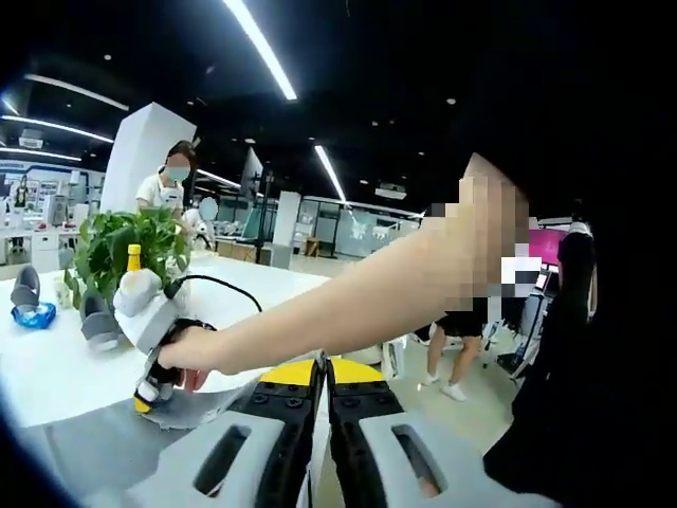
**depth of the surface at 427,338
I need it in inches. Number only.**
94.5

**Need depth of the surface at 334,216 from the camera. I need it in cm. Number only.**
515.4

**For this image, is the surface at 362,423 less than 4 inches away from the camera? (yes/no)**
yes

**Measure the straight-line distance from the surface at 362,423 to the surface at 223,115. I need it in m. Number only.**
3.894

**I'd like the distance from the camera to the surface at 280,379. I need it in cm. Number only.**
8.6

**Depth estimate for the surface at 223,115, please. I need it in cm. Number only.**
272.9

